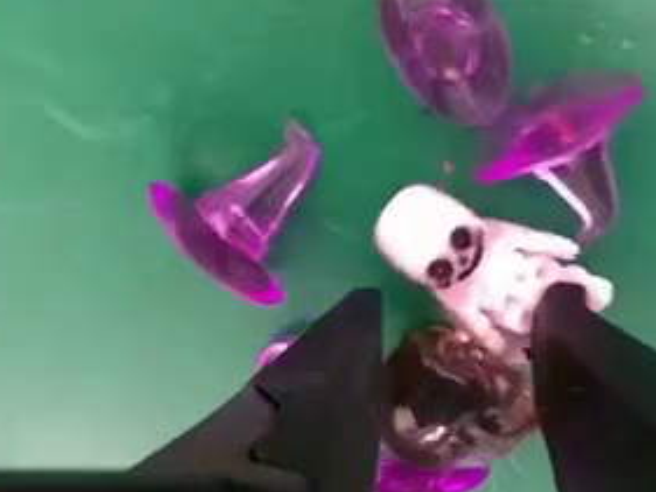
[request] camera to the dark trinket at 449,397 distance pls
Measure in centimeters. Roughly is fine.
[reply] Estimated at 10 centimeters.
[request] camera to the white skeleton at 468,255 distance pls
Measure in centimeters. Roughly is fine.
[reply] Estimated at 10 centimeters.
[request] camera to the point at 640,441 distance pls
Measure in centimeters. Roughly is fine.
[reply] Estimated at 7 centimeters.
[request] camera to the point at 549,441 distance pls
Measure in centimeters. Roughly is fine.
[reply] Estimated at 9 centimeters.
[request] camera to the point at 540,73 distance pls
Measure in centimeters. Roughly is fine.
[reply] Estimated at 9 centimeters.
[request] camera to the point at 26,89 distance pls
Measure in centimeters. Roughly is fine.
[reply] Estimated at 11 centimeters.
